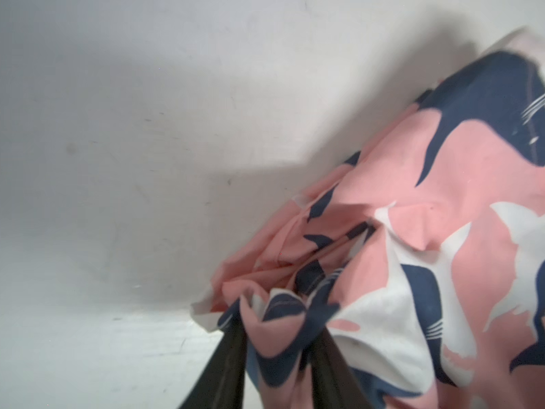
Which is the more faraway one, the worktop @ x=276, y=106 or the spot at x=460, y=276? Reply in plain English.
That would be the spot at x=460, y=276.
Which is the more faraway one, the spot at x=316, y=324 or the spot at x=168, y=259? Reply in plain English.
That would be the spot at x=168, y=259.
Which is the more faraway one, the spot at x=20, y=113 or the pink shorts @ x=453, y=219? Reply in plain English.
That would be the pink shorts @ x=453, y=219.
Estimate how far the worktop @ x=276, y=106 lies from the spot at x=168, y=259 in the physical scene. Give it in centimetres. Reply in plain English.
It comes to 8.8 centimetres.
Less than 6 centimetres between the lens and the spot at x=355, y=65? Write 1 for yes and 0 for no.
0
What is the Euclidean distance between the spot at x=20, y=113 and the pink shorts @ x=453, y=219? Give it in centimetres. Reply in plain English.
Around 21.2 centimetres.
8 centimetres — is the spot at x=191, y=264 closer than that to the camera? Write 1 for yes and 0 for no.
0
The spot at x=316, y=324 from the spot at x=191, y=264, distance? Give it in centimetres. Reply in plain English.
About 7.0 centimetres.
